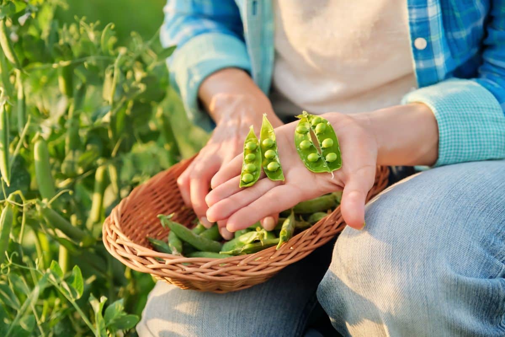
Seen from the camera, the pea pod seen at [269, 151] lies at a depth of 32 in.
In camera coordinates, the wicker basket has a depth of 30 in.
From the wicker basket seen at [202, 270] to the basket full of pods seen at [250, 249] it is 3 in.
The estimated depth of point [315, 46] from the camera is 37 in.
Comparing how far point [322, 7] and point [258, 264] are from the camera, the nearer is point [258, 264].
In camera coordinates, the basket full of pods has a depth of 32 in.
